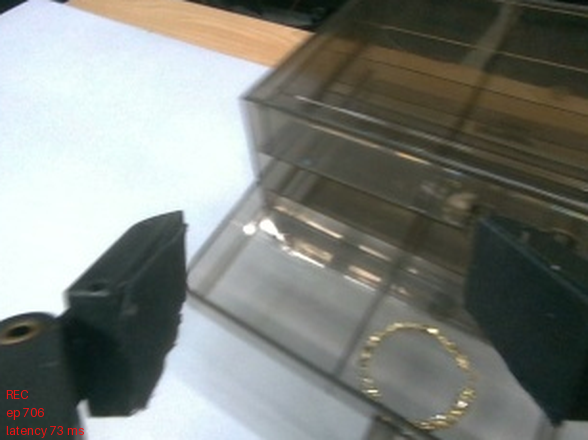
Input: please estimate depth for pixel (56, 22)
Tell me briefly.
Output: Roughly 46.0 cm.
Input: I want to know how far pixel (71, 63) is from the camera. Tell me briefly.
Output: Pixel (71, 63) sits about 40.2 cm away.
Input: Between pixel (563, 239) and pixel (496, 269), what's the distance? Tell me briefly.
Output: roughly 7.1 cm
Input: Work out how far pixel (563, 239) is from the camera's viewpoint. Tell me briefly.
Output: I'd say 13.9 cm.
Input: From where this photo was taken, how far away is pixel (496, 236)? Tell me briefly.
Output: Estimated at 8.7 cm.
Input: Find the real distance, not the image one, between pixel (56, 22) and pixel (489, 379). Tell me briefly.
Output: Best guess: 53.7 cm.
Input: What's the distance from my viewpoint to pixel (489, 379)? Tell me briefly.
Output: That's 19.7 cm.
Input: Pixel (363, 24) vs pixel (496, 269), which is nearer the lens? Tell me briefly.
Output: Pretty sure it's pixel (496, 269).
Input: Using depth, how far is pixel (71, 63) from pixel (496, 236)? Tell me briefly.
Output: About 43.8 cm.
